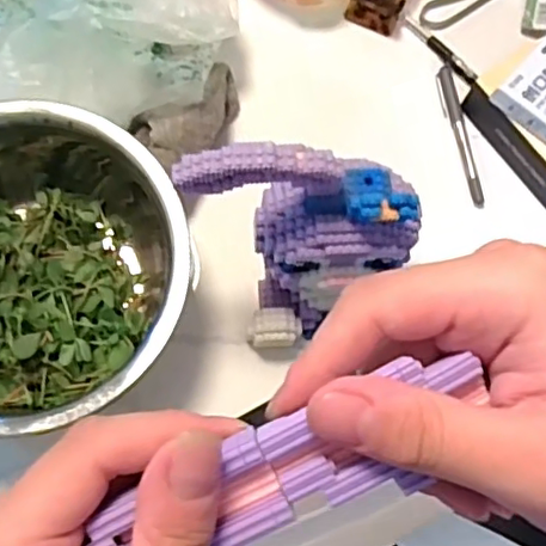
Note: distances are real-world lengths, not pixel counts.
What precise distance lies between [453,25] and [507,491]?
60.2 cm

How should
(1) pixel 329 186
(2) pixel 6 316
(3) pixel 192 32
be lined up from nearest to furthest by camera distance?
1. (1) pixel 329 186
2. (2) pixel 6 316
3. (3) pixel 192 32

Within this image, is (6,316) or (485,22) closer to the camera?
(6,316)

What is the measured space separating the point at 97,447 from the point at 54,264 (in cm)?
40.8

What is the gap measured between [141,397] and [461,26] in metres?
0.459

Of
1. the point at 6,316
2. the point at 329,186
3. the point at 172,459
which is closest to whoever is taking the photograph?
the point at 172,459

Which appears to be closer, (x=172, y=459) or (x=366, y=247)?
(x=172, y=459)

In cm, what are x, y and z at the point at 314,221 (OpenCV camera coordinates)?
(2.7, -3.5, 47.8)

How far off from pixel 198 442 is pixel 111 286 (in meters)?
0.402

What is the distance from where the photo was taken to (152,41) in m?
0.591

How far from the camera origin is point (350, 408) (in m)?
0.182

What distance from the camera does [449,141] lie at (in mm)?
657

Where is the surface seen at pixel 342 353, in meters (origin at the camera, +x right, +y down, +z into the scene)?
(0.019, 0.023, 0.201)

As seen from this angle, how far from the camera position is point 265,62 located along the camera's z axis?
674 mm

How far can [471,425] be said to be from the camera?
0.176m

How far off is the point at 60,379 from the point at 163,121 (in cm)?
22.9

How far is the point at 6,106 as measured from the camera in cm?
51.9

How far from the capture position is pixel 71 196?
0.596 m

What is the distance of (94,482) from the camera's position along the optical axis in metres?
0.184

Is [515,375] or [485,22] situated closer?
[515,375]

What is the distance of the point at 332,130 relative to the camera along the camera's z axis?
663mm

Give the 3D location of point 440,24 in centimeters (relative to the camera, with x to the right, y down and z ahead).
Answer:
(15.6, -23.5, 68.4)

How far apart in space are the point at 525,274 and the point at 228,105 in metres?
0.482
